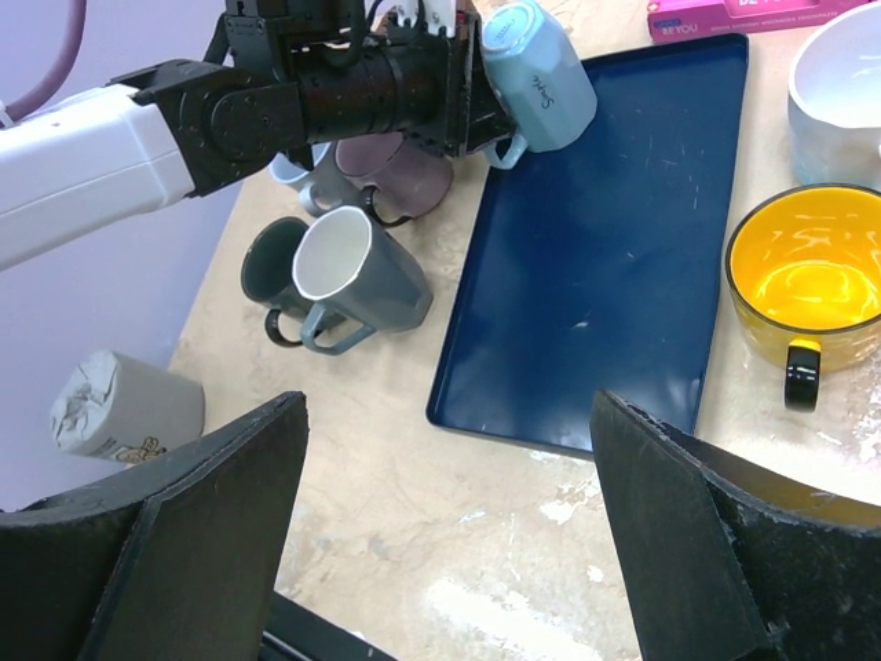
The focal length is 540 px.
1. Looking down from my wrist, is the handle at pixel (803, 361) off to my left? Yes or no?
no
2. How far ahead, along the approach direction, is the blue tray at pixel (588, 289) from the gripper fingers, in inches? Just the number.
9.0
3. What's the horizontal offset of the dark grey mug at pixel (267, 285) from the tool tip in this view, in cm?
left: 18.1
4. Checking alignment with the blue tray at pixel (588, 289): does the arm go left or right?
right
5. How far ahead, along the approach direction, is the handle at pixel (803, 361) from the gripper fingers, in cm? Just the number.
8.6
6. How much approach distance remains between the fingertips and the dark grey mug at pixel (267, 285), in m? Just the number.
0.301
